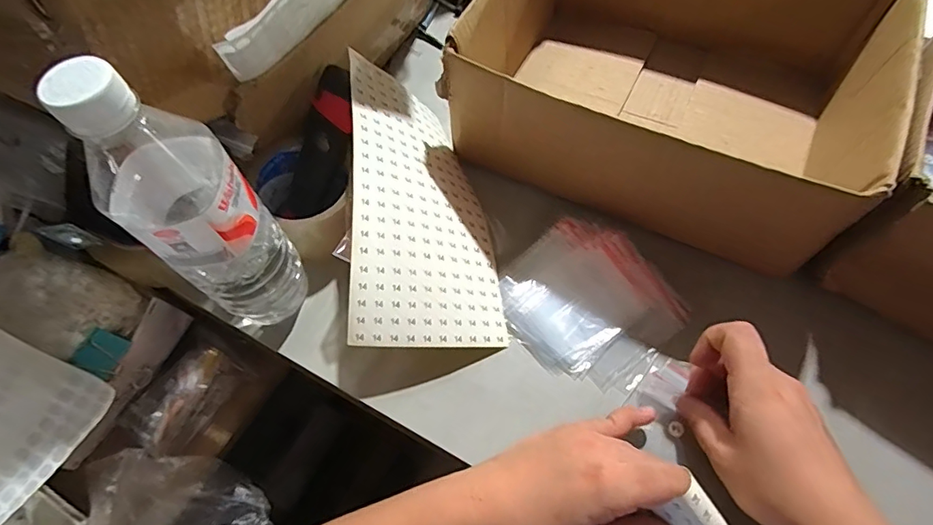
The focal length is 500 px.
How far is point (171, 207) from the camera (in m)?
0.266
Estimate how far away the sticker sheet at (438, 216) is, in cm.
39.2
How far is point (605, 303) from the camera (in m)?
0.375
